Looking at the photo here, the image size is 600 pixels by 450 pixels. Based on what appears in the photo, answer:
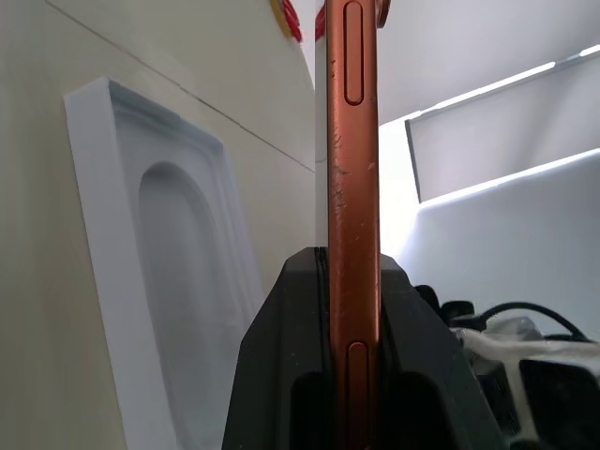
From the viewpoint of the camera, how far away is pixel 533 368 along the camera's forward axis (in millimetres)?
167

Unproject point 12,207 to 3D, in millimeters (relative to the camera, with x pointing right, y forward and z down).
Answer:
(-96, 121, -6)

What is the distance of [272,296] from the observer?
0.075 meters

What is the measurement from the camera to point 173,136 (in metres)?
0.217

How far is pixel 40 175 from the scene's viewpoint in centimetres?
13.5

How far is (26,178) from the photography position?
0.424 ft

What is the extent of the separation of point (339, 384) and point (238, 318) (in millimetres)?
180

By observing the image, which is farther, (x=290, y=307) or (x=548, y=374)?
(x=548, y=374)

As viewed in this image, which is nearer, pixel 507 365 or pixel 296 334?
pixel 296 334

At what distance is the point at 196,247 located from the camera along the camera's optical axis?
212mm

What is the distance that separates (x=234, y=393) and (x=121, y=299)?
0.108 metres

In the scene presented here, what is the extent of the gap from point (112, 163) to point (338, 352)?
0.133 m

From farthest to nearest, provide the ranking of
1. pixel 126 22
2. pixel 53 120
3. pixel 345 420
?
pixel 126 22
pixel 53 120
pixel 345 420

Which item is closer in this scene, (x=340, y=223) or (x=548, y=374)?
(x=340, y=223)

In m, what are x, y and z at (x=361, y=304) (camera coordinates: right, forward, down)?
(0.010, 0.062, 0.013)

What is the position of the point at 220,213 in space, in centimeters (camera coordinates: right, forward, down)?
(-5.4, 25.1, -0.9)

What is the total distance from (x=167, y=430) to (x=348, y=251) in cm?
12.6

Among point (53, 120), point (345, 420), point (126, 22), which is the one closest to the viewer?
point (345, 420)

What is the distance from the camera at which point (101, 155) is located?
0.153 m

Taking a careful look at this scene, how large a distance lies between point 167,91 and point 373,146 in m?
0.208

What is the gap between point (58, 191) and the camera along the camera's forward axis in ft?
0.459

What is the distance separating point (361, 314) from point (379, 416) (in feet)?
0.056

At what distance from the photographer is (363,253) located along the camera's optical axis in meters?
0.063
